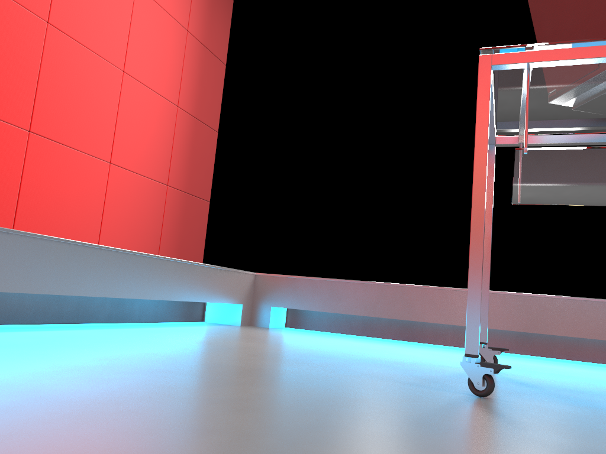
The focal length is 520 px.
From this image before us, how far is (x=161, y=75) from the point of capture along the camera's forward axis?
3078mm

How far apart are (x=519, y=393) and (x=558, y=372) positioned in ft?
2.11

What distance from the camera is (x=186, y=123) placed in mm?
3332

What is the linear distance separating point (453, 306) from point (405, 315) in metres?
0.20

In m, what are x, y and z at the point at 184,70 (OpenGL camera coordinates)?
(-0.74, 0.98, -3.29)

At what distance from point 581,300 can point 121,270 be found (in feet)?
5.54

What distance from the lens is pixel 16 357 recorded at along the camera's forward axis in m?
0.93

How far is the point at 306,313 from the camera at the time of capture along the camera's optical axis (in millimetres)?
2613

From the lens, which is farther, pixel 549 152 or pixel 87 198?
pixel 87 198

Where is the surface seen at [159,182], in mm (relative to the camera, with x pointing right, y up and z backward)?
(-847, 264, -3097)

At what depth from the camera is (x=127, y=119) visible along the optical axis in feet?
9.24

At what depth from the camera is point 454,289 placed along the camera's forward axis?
2.19m

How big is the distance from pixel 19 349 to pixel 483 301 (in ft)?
3.81

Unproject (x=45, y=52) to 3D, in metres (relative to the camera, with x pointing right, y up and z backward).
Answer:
(-1.13, 0.77, -2.31)

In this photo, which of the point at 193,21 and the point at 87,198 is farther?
the point at 193,21

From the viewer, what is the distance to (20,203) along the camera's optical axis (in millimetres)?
2217

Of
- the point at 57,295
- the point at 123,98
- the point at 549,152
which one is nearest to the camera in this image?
the point at 549,152

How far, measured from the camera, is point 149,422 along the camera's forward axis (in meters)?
0.58

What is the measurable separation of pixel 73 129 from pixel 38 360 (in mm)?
1807

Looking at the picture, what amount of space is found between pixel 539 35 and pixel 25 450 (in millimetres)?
1385

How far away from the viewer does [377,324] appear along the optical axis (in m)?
2.48

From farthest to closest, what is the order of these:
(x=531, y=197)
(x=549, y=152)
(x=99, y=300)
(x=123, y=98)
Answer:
(x=123, y=98)
(x=99, y=300)
(x=531, y=197)
(x=549, y=152)

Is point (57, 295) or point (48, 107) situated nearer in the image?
point (57, 295)
